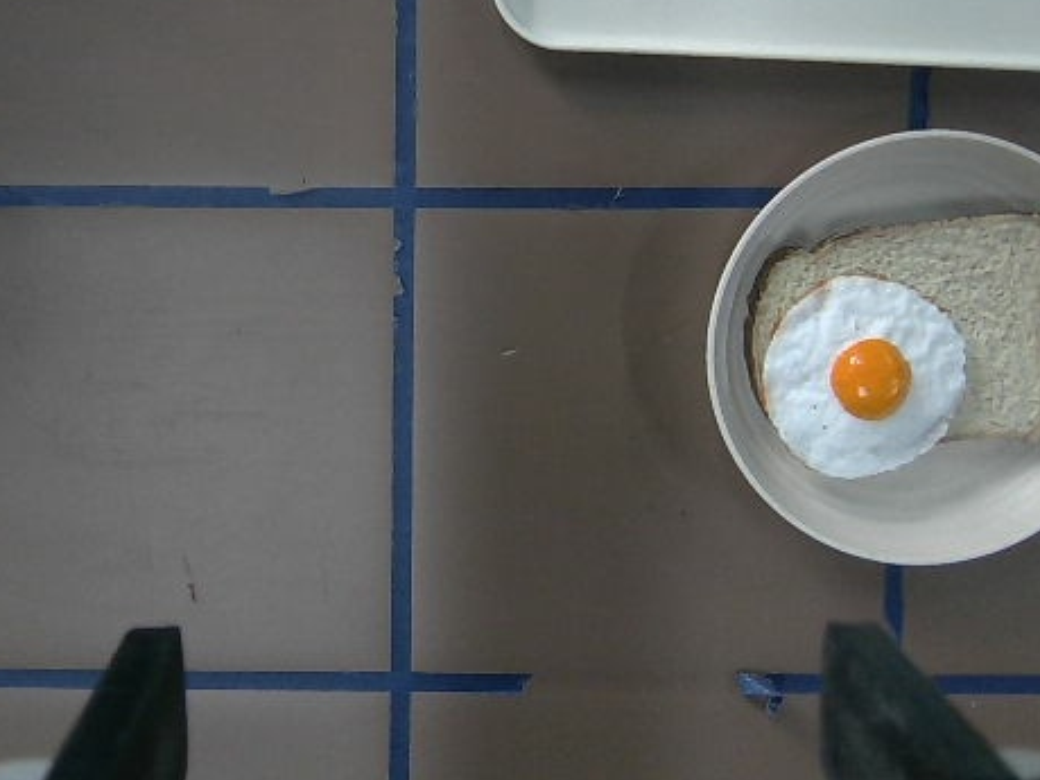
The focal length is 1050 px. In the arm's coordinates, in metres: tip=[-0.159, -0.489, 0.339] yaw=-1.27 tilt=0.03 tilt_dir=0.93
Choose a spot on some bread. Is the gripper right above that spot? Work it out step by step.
Bread: pixel (982, 267)
Going straight down, the gripper lands at: (452, 338)
Error right in the image ~ 0.242 m
Error up in the image ~ 0.034 m
Image right, in the arm's axes = (cos(yaw), sin(yaw)) = (cos(-1.27), sin(-1.27)) = (0.296, -0.955)
Image up, in the arm's axes = (-sin(yaw), cos(yaw)) = (0.955, 0.296)
Move = error right * image right + error up * image up = 0.242 * (0.296, -0.955) + 0.034 * (0.955, 0.296) = (0.104, -0.221) m
Goal = tip + move = (-0.159, -0.489) + (0.104, -0.221) = (-0.055, -0.710) m
Length of the move = sqrt(0.104**2 + (-0.221)**2) = 0.244 m
Lined up (within 0.02 m)? 0.244 >= 0.02, so no
